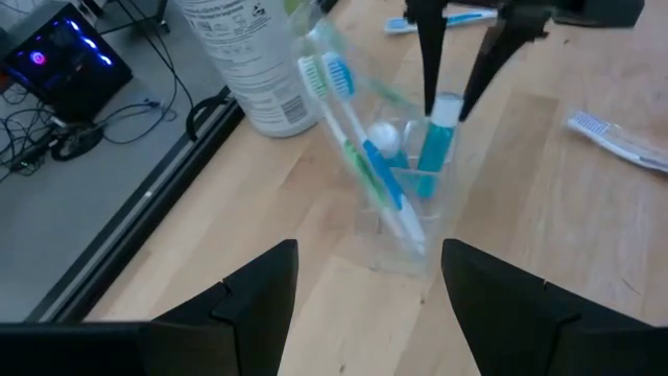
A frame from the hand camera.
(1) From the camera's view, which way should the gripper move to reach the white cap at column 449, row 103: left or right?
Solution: Right.
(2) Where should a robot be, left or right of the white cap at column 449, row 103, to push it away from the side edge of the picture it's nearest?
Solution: Right.
